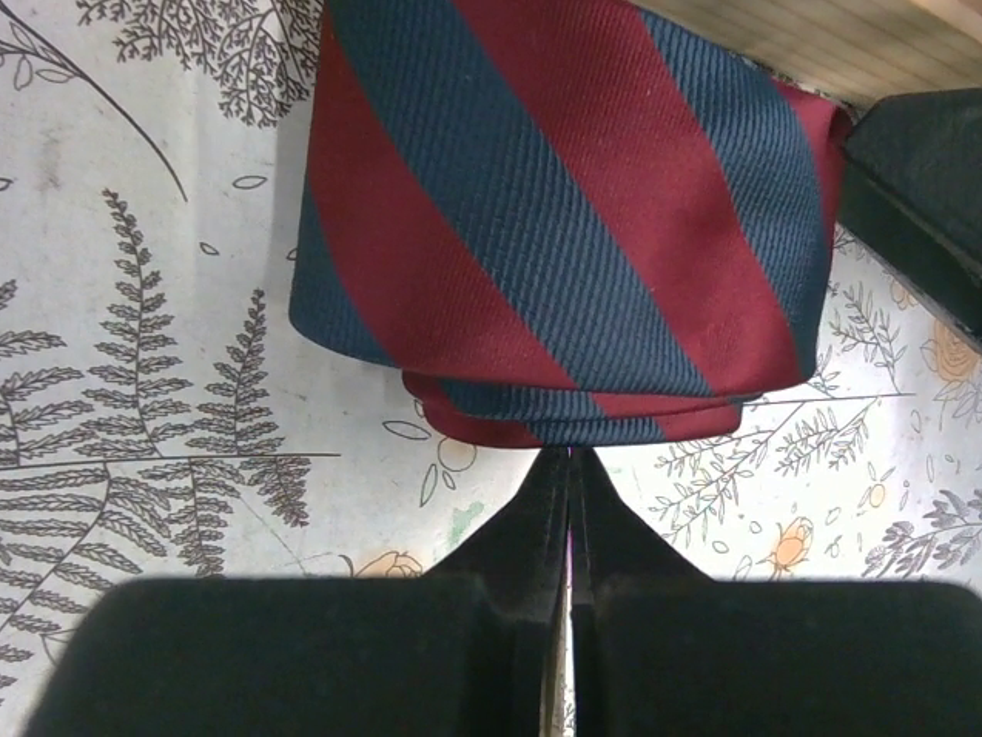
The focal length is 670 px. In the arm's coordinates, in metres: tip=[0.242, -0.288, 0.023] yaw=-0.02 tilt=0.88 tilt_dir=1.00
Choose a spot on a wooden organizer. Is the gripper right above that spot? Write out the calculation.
Wooden organizer: at (867, 50)
Where the gripper would land: (532, 439)
Gap right in the picture ≈ 0.081 m
Gap up in the picture ≈ 0.098 m
Picture right, in the arm's axes = (cos(yaw), sin(yaw)) = (cos(-0.02), sin(-0.02)) = (1.000, -0.020)
Picture up, in the arm's axes = (-sin(yaw), cos(yaw)) = (0.020, 1.000)
Move = gap right × picture right + gap up × picture up = 0.081 × (1.000, -0.020) + 0.098 × (0.020, 1.000) = (0.083, 0.096) m
Target = tip + move = (0.242, -0.288) + (0.083, 0.096) = (0.325, -0.192) m
Distance to move = √(0.083² + 0.096²) = 0.127 m
Lined up (within 0.02 m)? 0.127 ≥ 0.02, so no
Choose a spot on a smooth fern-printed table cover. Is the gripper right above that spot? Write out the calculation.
Smooth fern-printed table cover: at (159, 443)
Where the gripper would land: (532, 439)
Gap right in the picture ≈ -0.079 m
Gap up in the picture ≈ 0.009 m
Picture right, in the arm's axes = (cos(yaw), sin(yaw)) = (cos(-0.02), sin(-0.02)) = (1.000, -0.020)
Picture up, in the arm's axes = (-sin(yaw), cos(yaw)) = (0.020, 1.000)
Move = gap right × picture right + gap up × picture up = -0.079 × (1.000, -0.020) + 0.009 × (0.020, 1.000) = (-0.079, 0.011) m
Target = tip + move = (0.242, -0.288) + (-0.079, 0.011) = (0.163, -0.277) m
Distance to move = √((-0.079)² + 0.011²) = 0.080 m
Lined up (within 0.02 m)? 0.080 ≥ 0.02, so no
